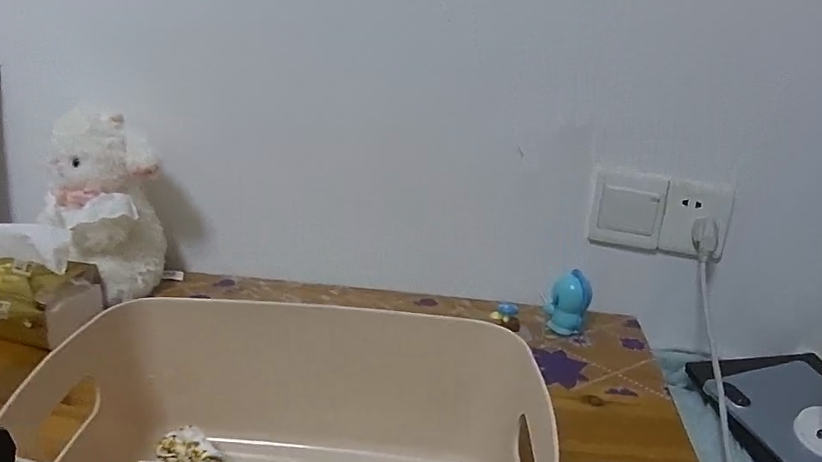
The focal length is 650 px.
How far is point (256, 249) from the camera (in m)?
0.787
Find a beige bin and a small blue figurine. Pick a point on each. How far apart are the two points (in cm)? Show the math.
Beige bin: at (358, 409), depth ≈ 47.1 cm
Small blue figurine: at (570, 296), depth ≈ 68.4 cm
Offset across the image ≈ 23.1 cm
Depth offset = 68.4 − 47.1 = 21.3 cm
Total distance = √(offset across the image² + depth offset²) = √(23.1² + 21.3²) = 31.4 cm
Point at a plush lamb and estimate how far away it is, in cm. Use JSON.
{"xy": [102, 166], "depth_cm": 65.0}
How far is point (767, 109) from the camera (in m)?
0.646
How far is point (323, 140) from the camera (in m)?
0.721
